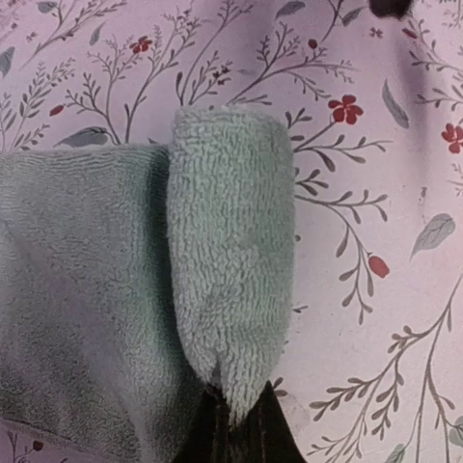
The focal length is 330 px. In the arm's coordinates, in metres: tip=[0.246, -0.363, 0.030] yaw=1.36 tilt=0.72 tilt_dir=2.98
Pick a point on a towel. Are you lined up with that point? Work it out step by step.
Towel: at (113, 280)
Where the gripper would land if lowered vertically: (239, 392)
Gap right in the image ≈ -0.048 m
Gap up in the image ≈ 0.037 m
Image right, in the arm's axes = (cos(yaw), sin(yaw)) = (cos(1.36), sin(1.36)) = (0.209, 0.978)
Image up, in the arm's axes = (-sin(yaw), cos(yaw)) = (-0.978, 0.209)
Move = gap right × image right + gap up × image up = -0.048 × (0.209, 0.978) + 0.037 × (-0.978, 0.209) = (-0.046, -0.039) m
Goal = tip + move = (0.246, -0.363) + (-0.046, -0.039) = (0.200, -0.402) m
Length of the move = √((-0.046)² + (-0.039)²) = 0.060 m
Lined up (within 0.02 m)? 0.060 ≥ 0.02, so no
